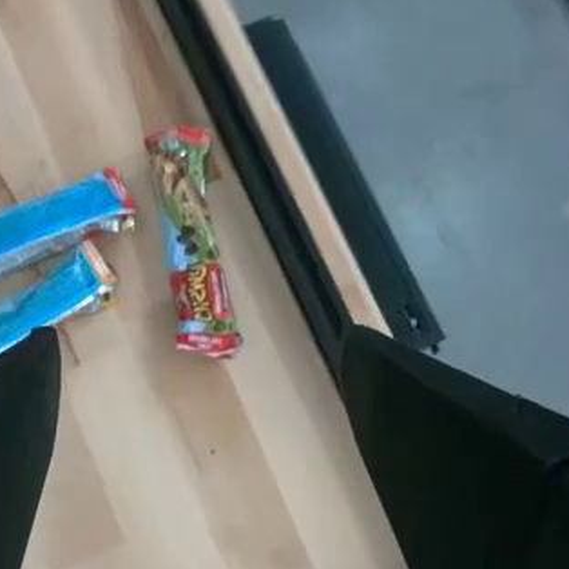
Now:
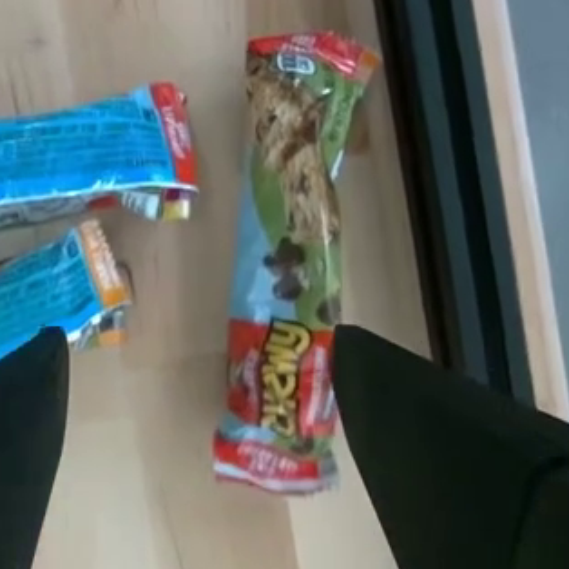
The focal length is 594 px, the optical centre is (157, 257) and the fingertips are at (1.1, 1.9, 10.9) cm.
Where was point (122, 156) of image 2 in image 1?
[95, 204]
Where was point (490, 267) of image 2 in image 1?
[290, 218]
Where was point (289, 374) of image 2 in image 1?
[201, 288]
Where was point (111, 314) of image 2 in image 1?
[107, 290]
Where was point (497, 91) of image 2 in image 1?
[274, 135]
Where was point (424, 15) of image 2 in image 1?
[227, 107]
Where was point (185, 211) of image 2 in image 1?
[132, 223]
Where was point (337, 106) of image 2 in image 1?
[193, 158]
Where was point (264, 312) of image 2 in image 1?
[183, 264]
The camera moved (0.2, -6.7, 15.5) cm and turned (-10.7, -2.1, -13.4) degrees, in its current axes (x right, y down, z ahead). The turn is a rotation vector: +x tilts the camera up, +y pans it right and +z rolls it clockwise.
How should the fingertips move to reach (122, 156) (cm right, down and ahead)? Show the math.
In image 1: (95, 204)
Lens distortion: small
Without the rotation = (95, 204) rotated by (10.7, 2.1, 13.4) degrees = (143, 79)
Disparity in y = 79 - 156 = -77 px
Pixels from centre = 79 - 257 = -178 px
Depth = (focal length * move down - pixels from centre * move ahead) / disparity = (594 * (-6.7) - (-178) * 15.5) / (-77) = (-3979.8 - (-2759)) / (-77) = -1220.8 / (-77) = 15.9 cm
Right of the camera = (x - centre x) * depth / focal length = (122 - 157) * 15.9 / 594 = -0.9 cm
Down from the camera = (y - centre y) * depth / focal length = (156 - 257) * 15.9 / 594 = -2.7 cm
Offset = (right, down, depth) - fingertips = (-0.9, -2.7, 15.9) - (1.1, 1.9, 10.9) = (-2.0, -4.6, 5.0) cm
Between the fingers? no
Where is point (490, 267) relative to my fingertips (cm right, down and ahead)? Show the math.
In image 1: (290, 218)
Lens distortion: small
Without the rotation = (290, 218) rotated by (10.7, 2.1, 13.4) degrees = (335, 140)
Disparity in x = 335 - 490 = -155 px
Pixels from centre = 335 - 157 = 178 px
Depth = (focal length * move right - pixels from centre * move ahead) / disparity = (594 * 0.2 - 178 * 15.5) / (-155) = (118.8 - 2759) / (-155) = -2640.2 / (-155) = 17.0 cm
Right of the camera = (x - centre x) * depth / focal length = (490 - 157) * 17.0 / 594 = 9.5 cm
Down from the camera = (y - centre y) * depth / focal length = (267 - 257) * 17.0 / 594 = 0.3 cm
Offset = (right, down, depth) - fingertips = (9.5, 0.3, 17.0) - (1.1, 1.9, 10.9) = (8.4, -1.6, 6.1) cm
Between the fingers? no
